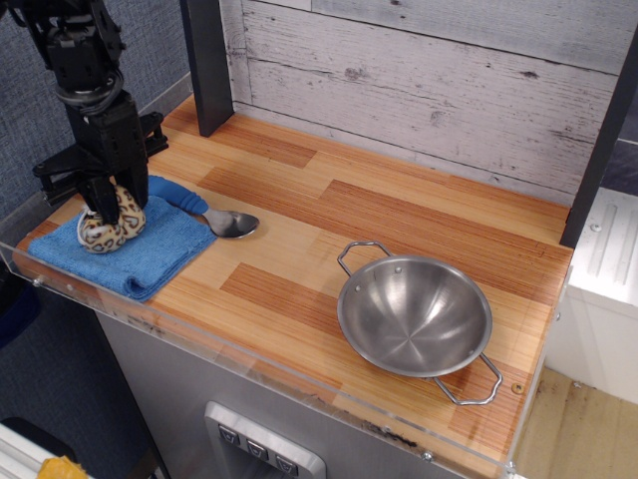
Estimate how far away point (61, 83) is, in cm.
39.3
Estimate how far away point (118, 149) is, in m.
0.407
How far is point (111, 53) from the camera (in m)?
0.391
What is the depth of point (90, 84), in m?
0.394
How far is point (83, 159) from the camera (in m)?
0.419
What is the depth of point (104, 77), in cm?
40.1
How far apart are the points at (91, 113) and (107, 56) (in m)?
0.038
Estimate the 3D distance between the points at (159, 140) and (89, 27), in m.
0.102
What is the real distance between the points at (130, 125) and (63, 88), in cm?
4.7
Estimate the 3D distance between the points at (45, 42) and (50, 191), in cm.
10.1
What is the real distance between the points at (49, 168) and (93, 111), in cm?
5.8
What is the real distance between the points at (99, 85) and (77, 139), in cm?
5.2
